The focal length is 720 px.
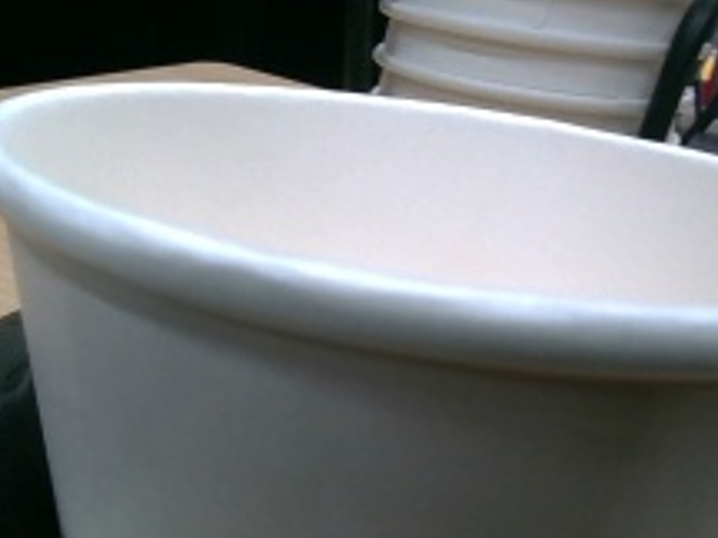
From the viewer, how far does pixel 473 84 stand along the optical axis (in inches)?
6.81

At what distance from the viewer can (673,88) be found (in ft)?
0.54

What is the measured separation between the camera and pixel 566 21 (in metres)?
0.16

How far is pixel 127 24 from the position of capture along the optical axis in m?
1.31

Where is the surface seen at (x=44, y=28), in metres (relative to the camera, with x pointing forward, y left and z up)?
(1.147, 0.503, 0.385)

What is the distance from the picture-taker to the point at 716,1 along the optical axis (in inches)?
6.33

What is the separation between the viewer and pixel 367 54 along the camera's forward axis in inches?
7.50

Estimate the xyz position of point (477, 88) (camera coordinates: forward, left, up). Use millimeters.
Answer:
(173, -28, 43)

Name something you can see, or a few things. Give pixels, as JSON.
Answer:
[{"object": "cup", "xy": [433, 264]}]

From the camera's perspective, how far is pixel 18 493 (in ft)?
0.23

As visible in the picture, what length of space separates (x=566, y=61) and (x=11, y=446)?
0.14m

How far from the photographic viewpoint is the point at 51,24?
3.799 feet
